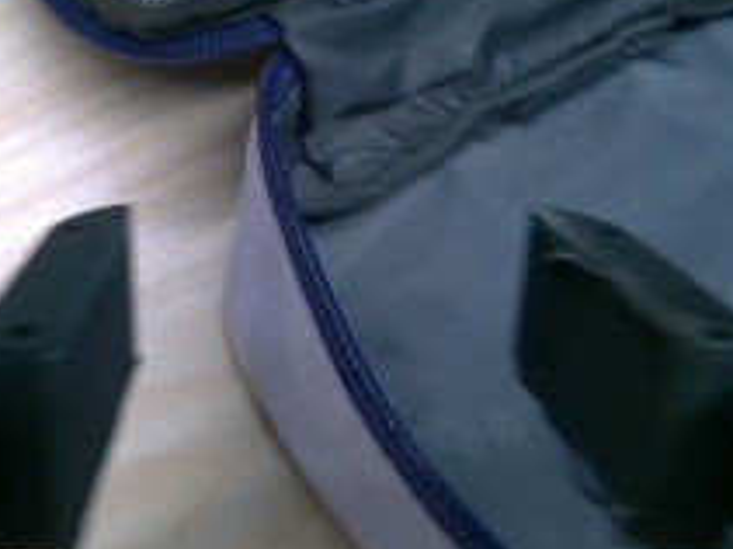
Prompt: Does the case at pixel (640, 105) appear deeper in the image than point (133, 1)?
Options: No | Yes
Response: Yes

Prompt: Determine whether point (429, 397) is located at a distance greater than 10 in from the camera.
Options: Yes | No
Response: No

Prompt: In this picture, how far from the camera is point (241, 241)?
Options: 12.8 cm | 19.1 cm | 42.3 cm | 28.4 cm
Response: 12.8 cm

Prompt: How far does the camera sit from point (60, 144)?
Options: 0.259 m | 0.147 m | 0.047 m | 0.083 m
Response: 0.147 m

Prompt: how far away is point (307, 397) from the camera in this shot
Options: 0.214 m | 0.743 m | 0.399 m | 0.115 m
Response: 0.115 m

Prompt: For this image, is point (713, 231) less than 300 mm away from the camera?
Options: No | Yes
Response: Yes

